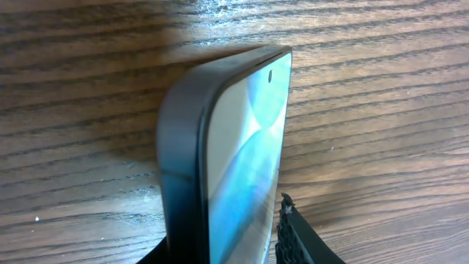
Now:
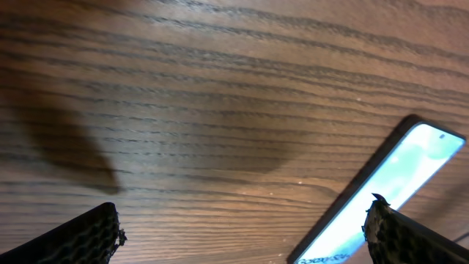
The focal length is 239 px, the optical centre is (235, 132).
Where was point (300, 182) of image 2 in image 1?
[41, 217]
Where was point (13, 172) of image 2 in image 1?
out of view
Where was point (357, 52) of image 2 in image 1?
out of view
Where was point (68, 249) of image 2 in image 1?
on the gripper
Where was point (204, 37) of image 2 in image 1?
out of view
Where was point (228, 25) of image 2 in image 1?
out of view
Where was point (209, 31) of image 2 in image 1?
out of view
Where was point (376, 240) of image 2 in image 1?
on the gripper
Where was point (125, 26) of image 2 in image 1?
out of view
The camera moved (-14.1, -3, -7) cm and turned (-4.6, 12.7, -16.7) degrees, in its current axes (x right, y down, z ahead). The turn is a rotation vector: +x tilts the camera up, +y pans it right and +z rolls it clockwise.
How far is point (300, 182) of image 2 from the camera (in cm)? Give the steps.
In image 1: (41, 217)
Lens distortion: small
Corrected for the turn = (41, 217) rotated by (4.6, -12.7, 16.7) degrees = (-82, 134)
Parallax in x = -82 - 300 = -382 px
Pixels from centre = -82 - 235 = -317 px
Depth = (focal length * move right - pixels from centre * move ahead) / parallax = (239 * (-14.1) - (-317) * (-7)) / (-382) = (-3369.9 - 2219) / (-382) = -5588.9 / (-382) = 14.6 cm
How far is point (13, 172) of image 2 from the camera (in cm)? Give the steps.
In image 1: out of view, so can't triangulate
Depth ~ 8.3 cm
